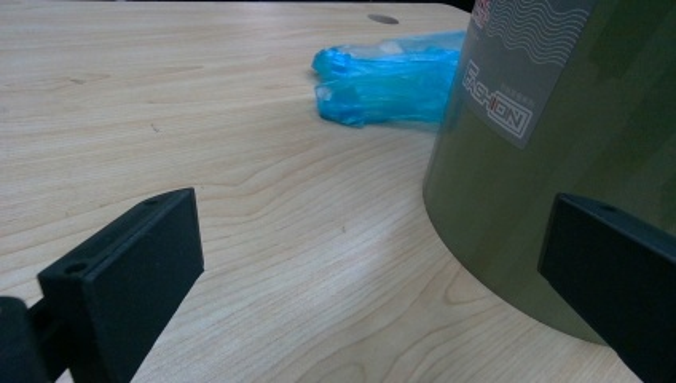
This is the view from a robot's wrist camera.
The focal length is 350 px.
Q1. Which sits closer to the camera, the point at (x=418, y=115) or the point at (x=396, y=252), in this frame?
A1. The point at (x=396, y=252)

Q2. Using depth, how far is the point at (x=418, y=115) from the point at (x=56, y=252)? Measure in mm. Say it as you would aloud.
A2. Two hundred forty-eight millimetres

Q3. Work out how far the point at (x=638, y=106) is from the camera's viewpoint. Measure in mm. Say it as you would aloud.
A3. One hundred four millimetres

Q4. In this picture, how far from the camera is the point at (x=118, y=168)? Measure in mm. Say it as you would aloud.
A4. One hundred ninety-four millimetres

